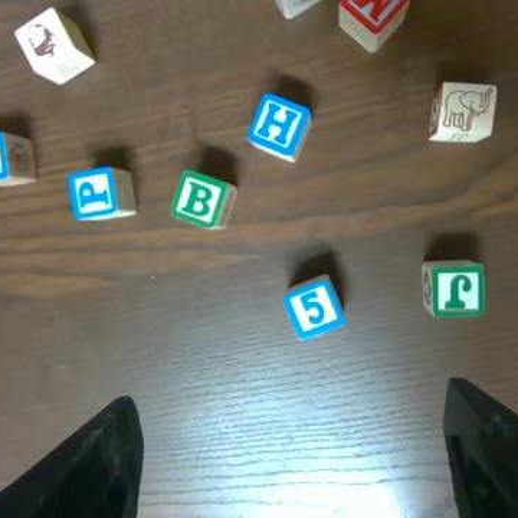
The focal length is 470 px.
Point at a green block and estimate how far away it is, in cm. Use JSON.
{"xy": [453, 279], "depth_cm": 27.4}
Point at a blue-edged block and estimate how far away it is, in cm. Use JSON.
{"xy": [278, 131], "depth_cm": 28.0}
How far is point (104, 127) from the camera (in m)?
0.323
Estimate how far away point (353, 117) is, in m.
0.304
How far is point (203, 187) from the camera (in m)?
0.287
